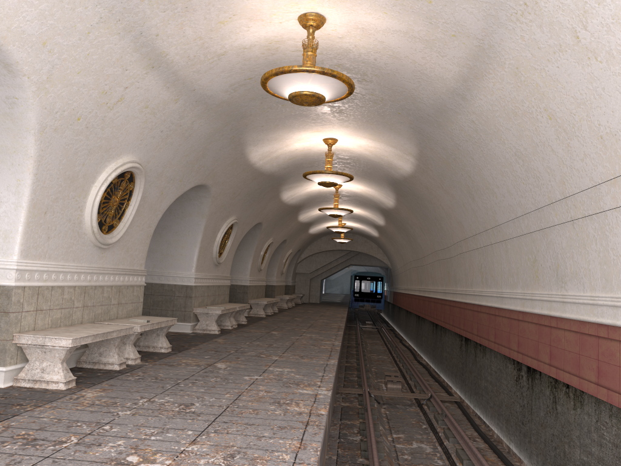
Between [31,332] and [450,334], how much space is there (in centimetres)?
964

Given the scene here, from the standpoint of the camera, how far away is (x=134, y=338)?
7.01 meters

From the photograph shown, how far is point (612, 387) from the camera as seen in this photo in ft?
15.3

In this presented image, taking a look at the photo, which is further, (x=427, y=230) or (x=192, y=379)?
(x=427, y=230)

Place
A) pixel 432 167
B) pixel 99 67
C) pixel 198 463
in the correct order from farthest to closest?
pixel 432 167, pixel 99 67, pixel 198 463

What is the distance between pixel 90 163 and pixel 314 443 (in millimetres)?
4068

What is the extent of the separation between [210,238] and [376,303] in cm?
2444

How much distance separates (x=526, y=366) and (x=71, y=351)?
18.5 feet

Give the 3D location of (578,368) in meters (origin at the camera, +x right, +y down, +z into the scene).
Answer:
(2.67, 1.35, 5.36)

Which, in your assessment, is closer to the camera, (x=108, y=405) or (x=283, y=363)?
(x=108, y=405)

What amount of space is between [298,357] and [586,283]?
14.9 ft

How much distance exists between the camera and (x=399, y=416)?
32.1 ft

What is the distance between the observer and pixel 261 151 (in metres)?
10.4

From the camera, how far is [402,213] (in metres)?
15.5

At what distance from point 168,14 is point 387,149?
5.93m

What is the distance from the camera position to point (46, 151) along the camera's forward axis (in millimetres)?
5309

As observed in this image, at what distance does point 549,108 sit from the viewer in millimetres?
4934

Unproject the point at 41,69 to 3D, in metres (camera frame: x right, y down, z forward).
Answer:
(-2.32, -1.41, 4.63)

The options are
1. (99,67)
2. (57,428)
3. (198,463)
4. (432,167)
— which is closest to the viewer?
(198,463)

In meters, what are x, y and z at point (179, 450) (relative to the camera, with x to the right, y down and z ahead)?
(-0.88, 1.47, 3.64)

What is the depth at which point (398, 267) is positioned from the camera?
25312 millimetres

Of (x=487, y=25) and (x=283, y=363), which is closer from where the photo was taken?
(x=487, y=25)

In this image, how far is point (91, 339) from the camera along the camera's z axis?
18.5ft
